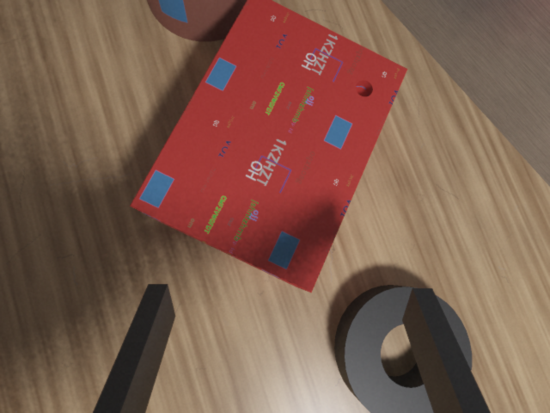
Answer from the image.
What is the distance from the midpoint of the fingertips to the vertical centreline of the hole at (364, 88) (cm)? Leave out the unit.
11.2
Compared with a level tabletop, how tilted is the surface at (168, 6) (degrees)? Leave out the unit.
89
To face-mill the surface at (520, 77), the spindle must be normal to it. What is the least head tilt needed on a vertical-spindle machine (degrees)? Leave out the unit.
90
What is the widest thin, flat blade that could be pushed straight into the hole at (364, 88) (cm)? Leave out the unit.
0.9
